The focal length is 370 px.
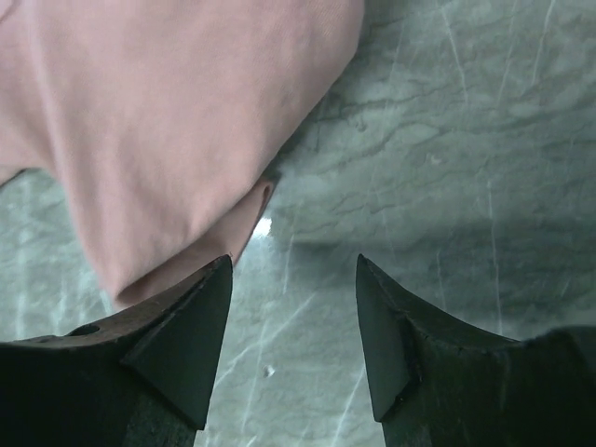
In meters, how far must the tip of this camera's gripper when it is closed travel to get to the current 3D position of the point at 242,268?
0.04

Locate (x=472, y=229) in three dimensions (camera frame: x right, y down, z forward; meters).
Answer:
(0.069, 0.003, 0.151)

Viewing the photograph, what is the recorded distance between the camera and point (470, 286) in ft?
0.52

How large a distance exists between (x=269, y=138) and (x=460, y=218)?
0.279 feet

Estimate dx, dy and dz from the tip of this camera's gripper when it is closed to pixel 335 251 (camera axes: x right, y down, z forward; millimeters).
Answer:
(19, -5, 19)

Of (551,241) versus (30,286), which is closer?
(551,241)

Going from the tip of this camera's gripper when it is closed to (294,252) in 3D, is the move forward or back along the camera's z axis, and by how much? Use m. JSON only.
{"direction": "forward", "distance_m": 0.024}

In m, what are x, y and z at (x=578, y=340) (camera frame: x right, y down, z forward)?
(0.025, 0.011, 0.033)

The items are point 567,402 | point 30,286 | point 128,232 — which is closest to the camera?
point 567,402

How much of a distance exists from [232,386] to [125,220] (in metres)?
0.12

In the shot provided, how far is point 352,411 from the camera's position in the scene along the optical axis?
0.623ft

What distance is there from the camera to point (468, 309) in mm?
160

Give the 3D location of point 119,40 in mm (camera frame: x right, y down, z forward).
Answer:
(-60, -59, 117)

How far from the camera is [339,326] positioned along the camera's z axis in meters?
0.18

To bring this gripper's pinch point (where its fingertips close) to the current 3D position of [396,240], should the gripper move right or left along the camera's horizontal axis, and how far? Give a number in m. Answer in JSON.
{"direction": "right", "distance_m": 0.045}

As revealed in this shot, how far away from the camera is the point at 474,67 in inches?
5.32

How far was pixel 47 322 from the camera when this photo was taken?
22.8cm

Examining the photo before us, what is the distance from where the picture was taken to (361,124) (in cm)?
15.0

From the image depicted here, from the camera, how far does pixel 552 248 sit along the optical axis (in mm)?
145

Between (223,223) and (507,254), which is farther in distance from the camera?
(223,223)

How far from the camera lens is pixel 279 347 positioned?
19.0cm

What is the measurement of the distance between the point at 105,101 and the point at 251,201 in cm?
7.1

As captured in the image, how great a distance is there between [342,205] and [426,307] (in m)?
0.08

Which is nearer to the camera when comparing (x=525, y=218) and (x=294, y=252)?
(x=525, y=218)

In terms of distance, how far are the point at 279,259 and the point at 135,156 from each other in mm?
78

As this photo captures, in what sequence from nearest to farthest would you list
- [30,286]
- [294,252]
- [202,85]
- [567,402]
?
[567,402] → [202,85] → [294,252] → [30,286]

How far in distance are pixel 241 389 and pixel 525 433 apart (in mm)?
188
